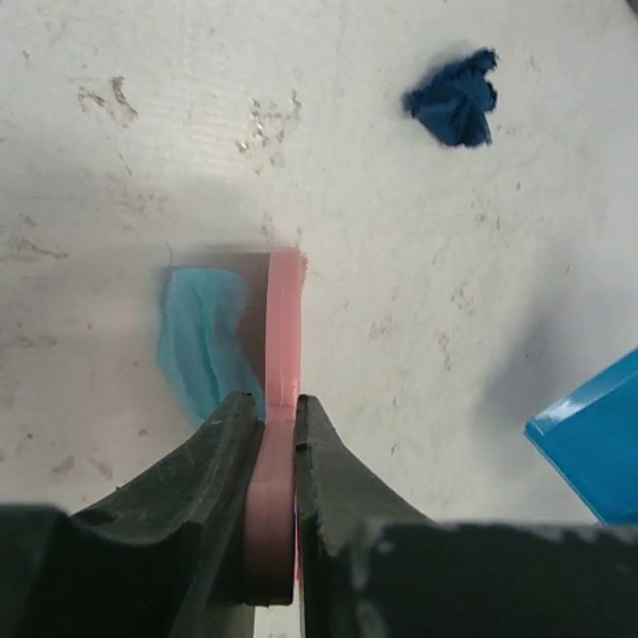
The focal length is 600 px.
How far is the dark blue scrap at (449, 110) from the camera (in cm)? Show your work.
Actual span ≈ 4.0 cm
Endpoints: (448, 144), (451, 62)
Span in pixels = √((451 - 448)² + (144 - 62)²) = 82 px
Depth = focal length × actual span / span in pixels = 600 × 4.0 / 82 = 29.3 cm
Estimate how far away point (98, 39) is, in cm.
19.7
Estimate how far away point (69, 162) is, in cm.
20.1
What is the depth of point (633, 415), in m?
0.357
